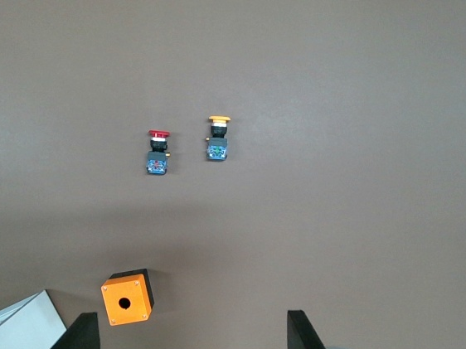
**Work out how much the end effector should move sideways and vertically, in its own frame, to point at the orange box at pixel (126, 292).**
Shift 14.3 cm to the left and 15.2 cm down.

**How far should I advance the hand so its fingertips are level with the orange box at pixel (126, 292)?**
39.7 cm or so.

